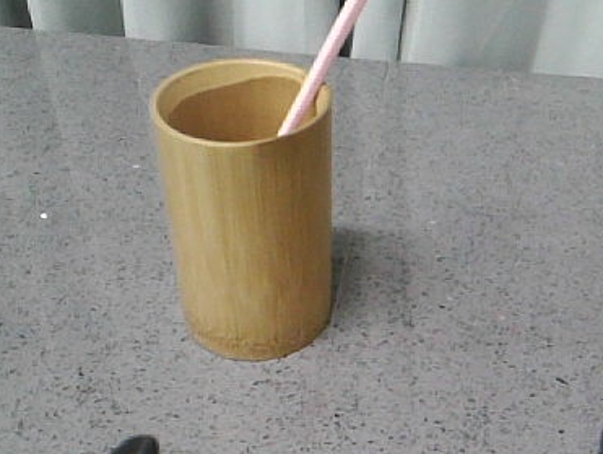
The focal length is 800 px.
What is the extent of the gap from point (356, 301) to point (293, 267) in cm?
7.8

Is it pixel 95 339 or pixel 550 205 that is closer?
pixel 95 339

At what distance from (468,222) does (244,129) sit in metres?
0.173

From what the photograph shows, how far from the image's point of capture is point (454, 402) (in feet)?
1.267

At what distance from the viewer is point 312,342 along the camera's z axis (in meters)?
0.420

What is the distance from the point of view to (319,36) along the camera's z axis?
27.59 inches

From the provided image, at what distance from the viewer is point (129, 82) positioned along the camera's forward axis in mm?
663

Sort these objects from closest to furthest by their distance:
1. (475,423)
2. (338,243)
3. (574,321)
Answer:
(475,423) → (574,321) → (338,243)

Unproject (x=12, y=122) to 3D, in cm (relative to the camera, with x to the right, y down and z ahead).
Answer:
(-20.8, -7.5, 61.1)

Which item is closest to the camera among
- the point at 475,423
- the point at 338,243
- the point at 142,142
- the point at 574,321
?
the point at 475,423

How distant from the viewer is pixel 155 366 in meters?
0.410

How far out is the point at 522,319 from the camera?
43.3 centimetres

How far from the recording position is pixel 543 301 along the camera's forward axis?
0.445 m

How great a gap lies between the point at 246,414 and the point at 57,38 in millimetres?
463

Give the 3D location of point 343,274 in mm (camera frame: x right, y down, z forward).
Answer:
(25, 28, 467)

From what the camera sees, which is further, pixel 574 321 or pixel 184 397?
pixel 574 321

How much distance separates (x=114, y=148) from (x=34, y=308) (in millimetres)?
166

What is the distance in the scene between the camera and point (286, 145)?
0.340 m

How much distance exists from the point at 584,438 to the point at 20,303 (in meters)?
0.303

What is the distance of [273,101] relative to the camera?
40.2 cm

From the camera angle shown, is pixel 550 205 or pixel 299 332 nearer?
pixel 299 332

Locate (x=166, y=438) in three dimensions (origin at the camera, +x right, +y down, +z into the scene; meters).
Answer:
(-0.062, 0.098, 0.373)

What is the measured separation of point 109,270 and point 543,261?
0.256 metres
